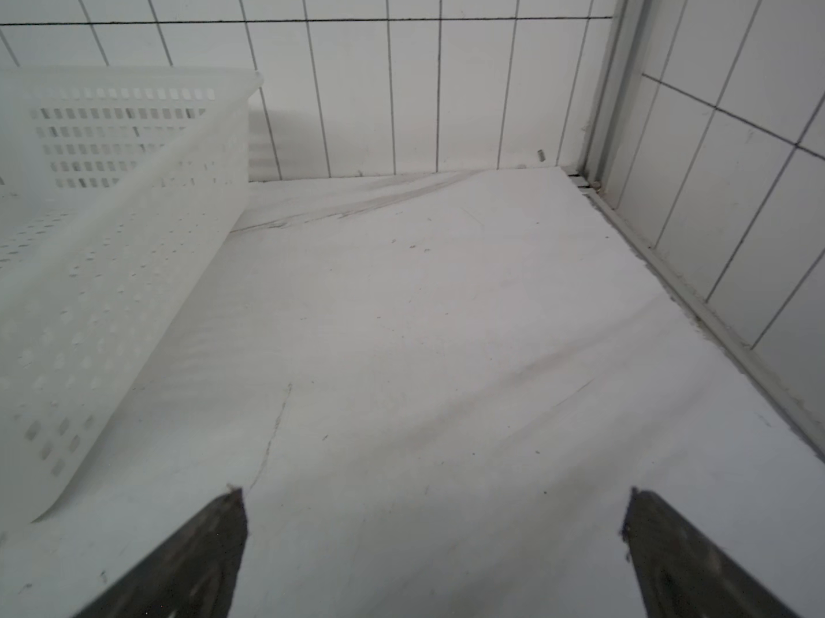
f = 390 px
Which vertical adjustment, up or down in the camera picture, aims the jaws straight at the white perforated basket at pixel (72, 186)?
Up.

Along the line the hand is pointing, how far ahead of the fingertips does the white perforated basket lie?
0.294m.

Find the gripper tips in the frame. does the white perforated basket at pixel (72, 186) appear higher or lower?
Higher.

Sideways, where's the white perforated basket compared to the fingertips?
Left: 0.332m.

